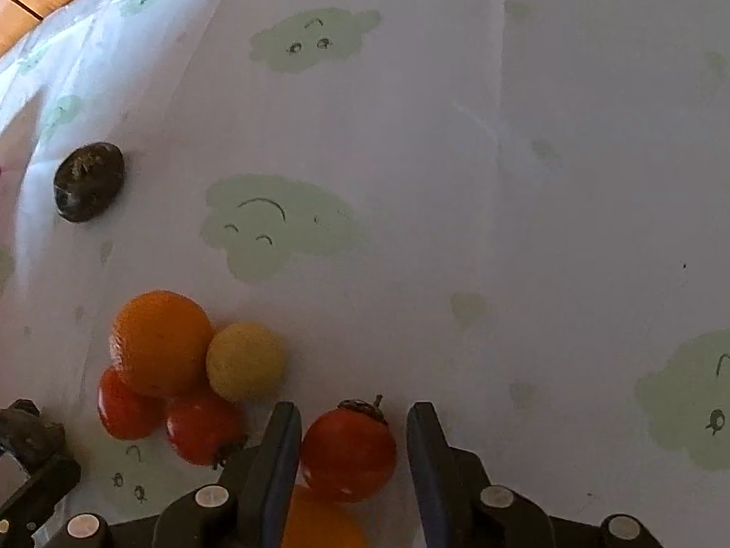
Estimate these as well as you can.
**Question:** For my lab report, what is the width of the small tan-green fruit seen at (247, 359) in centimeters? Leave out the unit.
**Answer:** 2.7

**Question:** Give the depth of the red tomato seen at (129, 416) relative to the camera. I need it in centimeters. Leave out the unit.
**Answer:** 14.4

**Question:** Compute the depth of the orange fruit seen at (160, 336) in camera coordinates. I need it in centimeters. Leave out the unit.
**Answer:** 13.2

